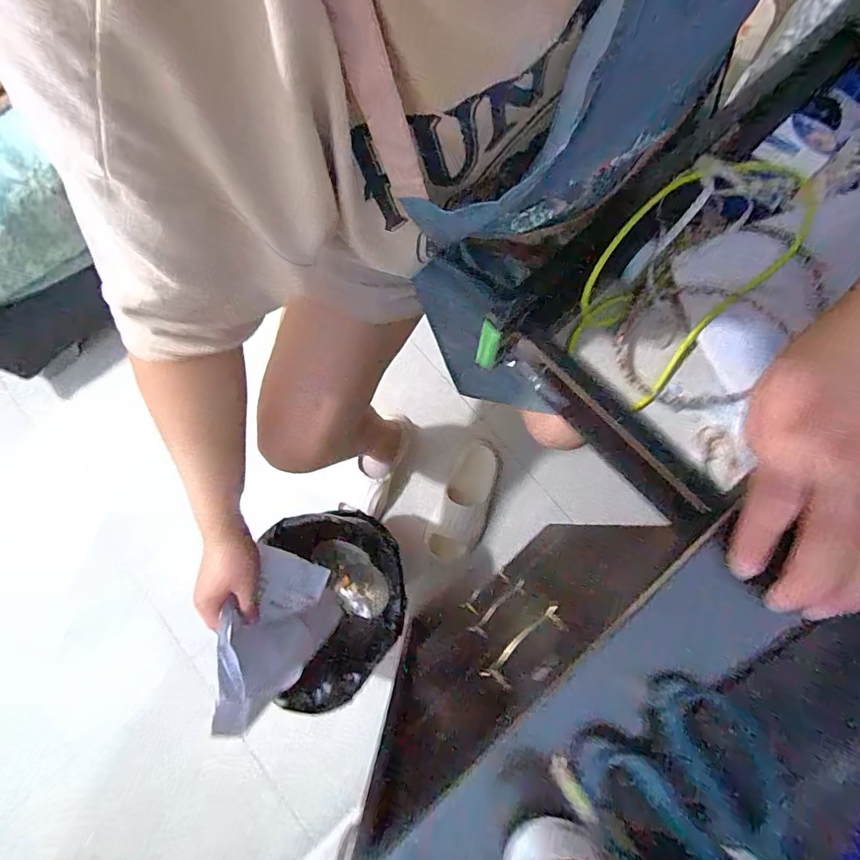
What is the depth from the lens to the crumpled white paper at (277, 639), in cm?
51.9
